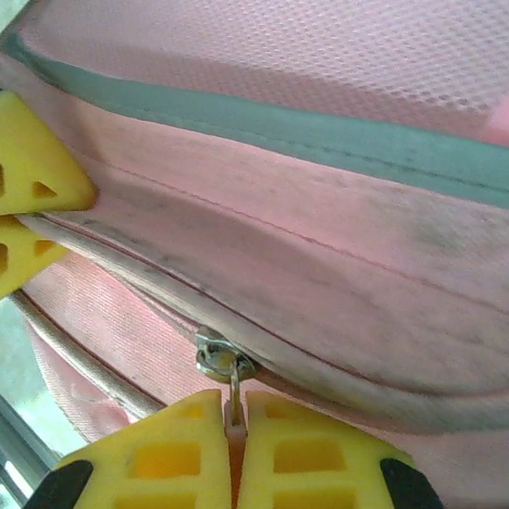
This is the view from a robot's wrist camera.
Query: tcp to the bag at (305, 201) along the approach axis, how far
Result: 1.1 centimeters.
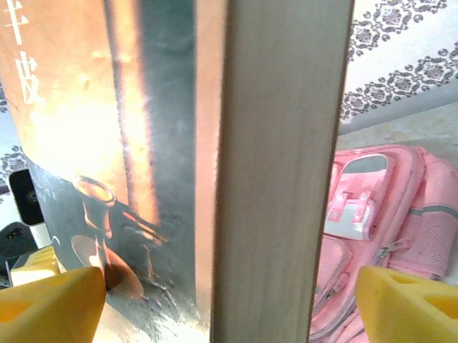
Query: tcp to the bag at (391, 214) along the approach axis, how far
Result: 26.7 centimeters.
